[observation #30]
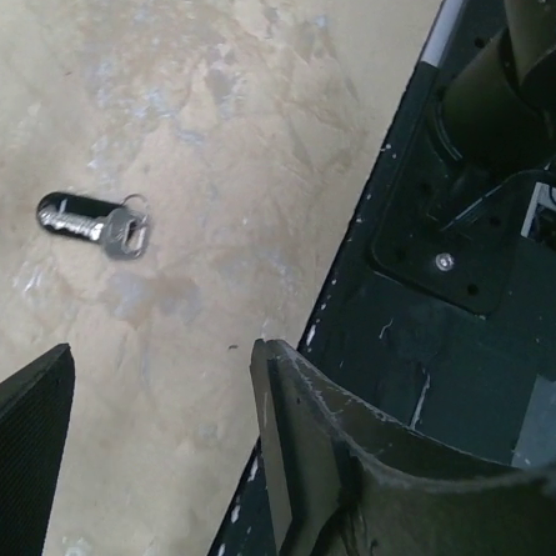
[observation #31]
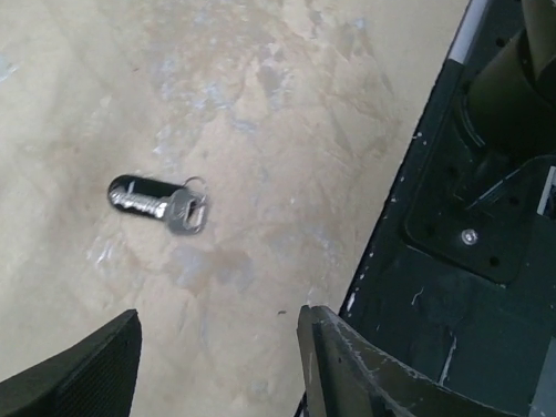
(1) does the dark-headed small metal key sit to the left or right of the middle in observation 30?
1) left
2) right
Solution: 1)
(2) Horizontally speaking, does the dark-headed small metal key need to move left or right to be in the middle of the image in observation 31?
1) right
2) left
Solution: 1)
